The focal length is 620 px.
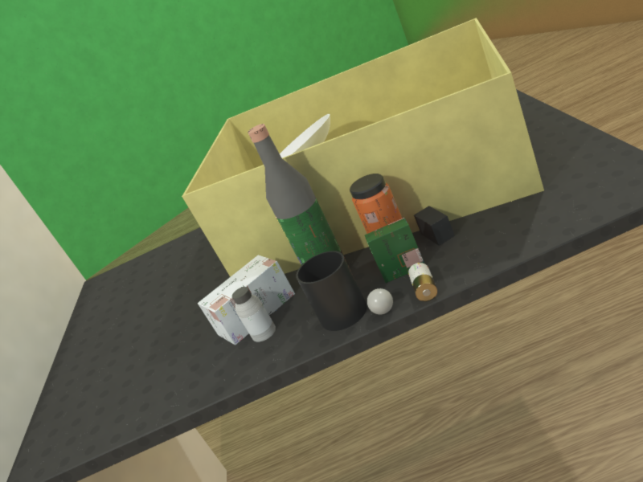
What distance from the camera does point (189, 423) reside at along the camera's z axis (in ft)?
3.140

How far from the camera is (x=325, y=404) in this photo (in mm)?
2023

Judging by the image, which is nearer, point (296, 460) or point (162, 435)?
point (162, 435)

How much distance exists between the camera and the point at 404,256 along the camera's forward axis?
1004 millimetres

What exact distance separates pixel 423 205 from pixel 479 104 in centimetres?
20.0

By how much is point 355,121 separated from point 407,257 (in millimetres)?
530

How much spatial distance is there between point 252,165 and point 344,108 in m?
0.267

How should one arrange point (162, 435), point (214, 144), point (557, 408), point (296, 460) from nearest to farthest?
point (162, 435) → point (214, 144) → point (557, 408) → point (296, 460)

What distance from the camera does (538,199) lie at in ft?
3.426

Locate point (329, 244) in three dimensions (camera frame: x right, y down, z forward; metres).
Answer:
(0.013, 0.006, 1.062)

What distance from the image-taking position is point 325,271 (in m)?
1.006

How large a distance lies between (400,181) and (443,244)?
5.20 inches

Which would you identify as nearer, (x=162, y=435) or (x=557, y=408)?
(x=162, y=435)

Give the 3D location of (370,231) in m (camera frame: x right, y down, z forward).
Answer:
(0.083, -0.016, 1.047)

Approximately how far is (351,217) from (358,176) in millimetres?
83

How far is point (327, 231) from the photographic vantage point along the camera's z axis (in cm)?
106.0

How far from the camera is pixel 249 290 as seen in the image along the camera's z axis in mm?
1055

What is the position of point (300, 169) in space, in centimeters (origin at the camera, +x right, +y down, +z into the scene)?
(-3.7, -12.4, 107.5)

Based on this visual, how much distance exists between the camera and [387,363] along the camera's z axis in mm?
2063

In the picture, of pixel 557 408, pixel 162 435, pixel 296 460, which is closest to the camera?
pixel 162 435

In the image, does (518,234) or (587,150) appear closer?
(518,234)

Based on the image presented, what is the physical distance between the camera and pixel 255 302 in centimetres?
101.1

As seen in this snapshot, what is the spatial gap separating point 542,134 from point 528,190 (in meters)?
0.226
